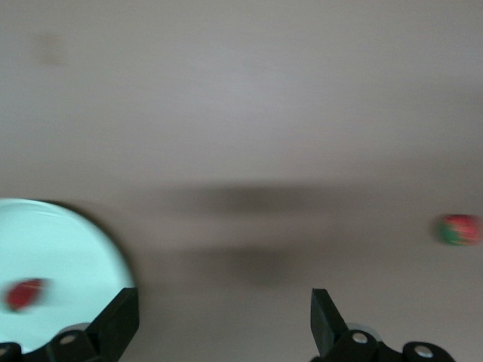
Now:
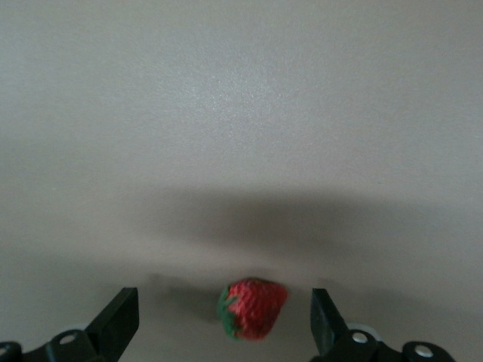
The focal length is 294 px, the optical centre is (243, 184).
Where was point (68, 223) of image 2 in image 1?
[349, 200]
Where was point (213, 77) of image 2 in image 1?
[430, 101]
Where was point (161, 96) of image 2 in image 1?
[401, 117]
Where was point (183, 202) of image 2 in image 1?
[417, 174]
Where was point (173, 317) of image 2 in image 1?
[416, 242]
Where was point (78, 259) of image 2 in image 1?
[357, 220]
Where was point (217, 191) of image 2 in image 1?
[437, 164]
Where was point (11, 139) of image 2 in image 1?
[311, 156]
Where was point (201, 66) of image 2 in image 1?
[423, 96]
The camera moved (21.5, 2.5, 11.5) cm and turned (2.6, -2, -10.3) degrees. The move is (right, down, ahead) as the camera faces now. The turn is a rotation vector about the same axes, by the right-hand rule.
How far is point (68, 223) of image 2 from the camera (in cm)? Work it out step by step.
In image 1: (349, 200)
Lens distortion: small
Corrected for the turn = (349, 200) rotated by (-2.6, 2, 10.3) degrees = (355, 234)
Shift in x = 355 − 68 = 287 px
Pixels from centre = 355 − 243 = 112 px
Depth = (focal length × move right − pixels from centre × move ahead) / shift = (294 × 21.5 − 112 × 11.5) / 287 = (6321 − 1288) / 287 = 5033 / 287 = 17.5 cm
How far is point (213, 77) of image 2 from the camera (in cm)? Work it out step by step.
In image 1: (430, 101)
Lens distortion: small
Corrected for the turn = (430, 101) rotated by (-2.6, 2, 10.3) degrees = (454, 149)
Shift in x = 454 − 213 = 241 px
Pixels from centre = 454 − 243 = 211 px
Depth = (focal length × move right − pixels from centre × move ahead) / shift = (294 × 21.5 − 211 × 11.5) / 241 = (6321 − 2426.5) / 241 = 3894.5 / 241 = 16.2 cm
